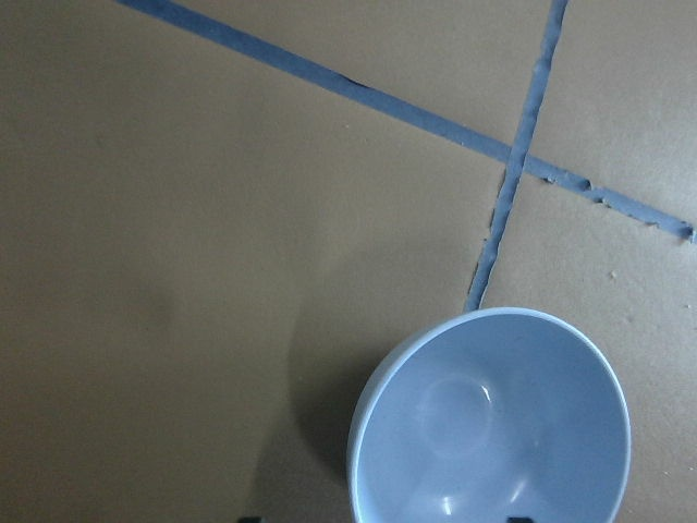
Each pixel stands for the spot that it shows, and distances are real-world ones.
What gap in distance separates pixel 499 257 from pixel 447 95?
9.9cm

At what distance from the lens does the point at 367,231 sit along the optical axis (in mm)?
280

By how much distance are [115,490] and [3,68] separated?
0.211 meters

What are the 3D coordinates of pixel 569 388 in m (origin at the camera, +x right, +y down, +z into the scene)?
(0.117, 0.066, 0.268)

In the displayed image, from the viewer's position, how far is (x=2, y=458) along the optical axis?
0.238 meters

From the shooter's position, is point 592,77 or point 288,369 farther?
point 592,77

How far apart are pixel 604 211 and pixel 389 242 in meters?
0.143

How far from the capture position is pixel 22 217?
239 mm

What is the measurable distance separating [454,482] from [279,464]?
9.8 cm

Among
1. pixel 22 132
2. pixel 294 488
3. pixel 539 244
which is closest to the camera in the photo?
pixel 22 132

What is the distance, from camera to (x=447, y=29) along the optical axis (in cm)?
28.9

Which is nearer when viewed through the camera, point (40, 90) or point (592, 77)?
point (40, 90)

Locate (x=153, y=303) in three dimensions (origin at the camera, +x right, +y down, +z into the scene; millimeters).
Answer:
(-98, 20, 254)

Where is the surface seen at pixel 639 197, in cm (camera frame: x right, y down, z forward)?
(18.6, -4.2, 32.3)

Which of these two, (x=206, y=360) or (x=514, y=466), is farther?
(x=514, y=466)

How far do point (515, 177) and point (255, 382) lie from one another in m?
0.191

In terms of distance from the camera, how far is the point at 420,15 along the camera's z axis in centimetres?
28.4

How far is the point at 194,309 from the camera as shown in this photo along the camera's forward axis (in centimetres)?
25.8

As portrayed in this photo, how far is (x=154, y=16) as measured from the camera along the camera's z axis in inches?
9.90

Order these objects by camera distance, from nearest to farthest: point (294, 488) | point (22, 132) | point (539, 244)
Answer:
1. point (22, 132)
2. point (294, 488)
3. point (539, 244)

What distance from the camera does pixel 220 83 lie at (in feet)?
0.849

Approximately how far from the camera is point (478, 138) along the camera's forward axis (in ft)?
0.971

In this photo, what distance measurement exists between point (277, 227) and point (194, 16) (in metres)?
0.114
